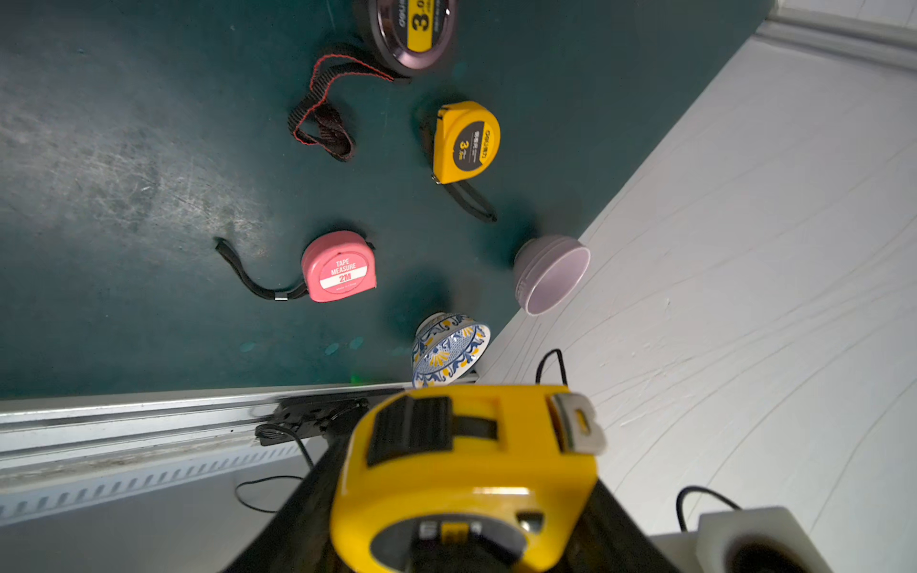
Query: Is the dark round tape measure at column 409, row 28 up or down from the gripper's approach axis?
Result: Up
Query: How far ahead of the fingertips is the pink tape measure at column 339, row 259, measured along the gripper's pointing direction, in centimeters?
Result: 17.9 cm
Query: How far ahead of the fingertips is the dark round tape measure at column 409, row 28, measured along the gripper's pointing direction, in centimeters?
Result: 14.8 cm
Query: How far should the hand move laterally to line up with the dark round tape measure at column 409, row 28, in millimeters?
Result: Left by 24 mm
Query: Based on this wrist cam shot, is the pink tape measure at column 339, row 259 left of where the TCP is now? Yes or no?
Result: Yes
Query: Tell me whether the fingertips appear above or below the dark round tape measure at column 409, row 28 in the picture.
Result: Below
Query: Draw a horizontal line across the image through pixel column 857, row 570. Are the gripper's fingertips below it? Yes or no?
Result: No
